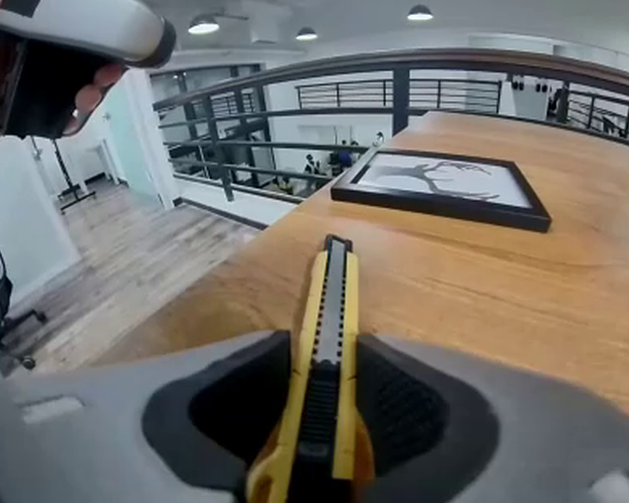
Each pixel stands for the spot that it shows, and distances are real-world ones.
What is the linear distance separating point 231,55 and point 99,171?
365.3 cm

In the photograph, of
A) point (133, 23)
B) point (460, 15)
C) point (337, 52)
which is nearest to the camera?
point (133, 23)

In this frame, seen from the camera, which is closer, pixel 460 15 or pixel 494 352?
pixel 494 352

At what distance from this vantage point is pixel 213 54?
390.4 cm

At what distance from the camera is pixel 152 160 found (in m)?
1.963

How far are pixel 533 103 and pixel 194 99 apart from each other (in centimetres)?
696.9

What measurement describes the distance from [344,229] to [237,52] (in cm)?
613.5

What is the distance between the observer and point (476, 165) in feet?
0.865

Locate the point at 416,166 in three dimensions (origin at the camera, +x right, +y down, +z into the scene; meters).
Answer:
(0.127, -0.102, 0.274)

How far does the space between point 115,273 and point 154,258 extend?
1.001ft

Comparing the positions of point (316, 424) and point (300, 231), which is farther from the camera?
point (300, 231)

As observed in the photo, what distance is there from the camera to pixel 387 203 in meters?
0.219

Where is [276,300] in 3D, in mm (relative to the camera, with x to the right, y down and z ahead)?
(-23, 30, 149)

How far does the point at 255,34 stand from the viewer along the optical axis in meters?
3.660

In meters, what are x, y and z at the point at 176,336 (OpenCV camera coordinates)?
(-0.081, 0.052, 0.132)

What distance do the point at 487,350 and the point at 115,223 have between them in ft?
9.468

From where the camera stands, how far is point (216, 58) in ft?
13.320

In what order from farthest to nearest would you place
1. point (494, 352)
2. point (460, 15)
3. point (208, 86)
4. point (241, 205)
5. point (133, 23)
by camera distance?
point (460, 15) > point (241, 205) > point (208, 86) > point (494, 352) > point (133, 23)

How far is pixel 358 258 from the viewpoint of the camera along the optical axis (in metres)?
0.170

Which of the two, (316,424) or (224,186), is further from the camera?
(224,186)

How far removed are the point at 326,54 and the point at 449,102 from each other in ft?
10.739

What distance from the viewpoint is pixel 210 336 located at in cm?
13.2

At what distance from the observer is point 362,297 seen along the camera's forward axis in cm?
14.5
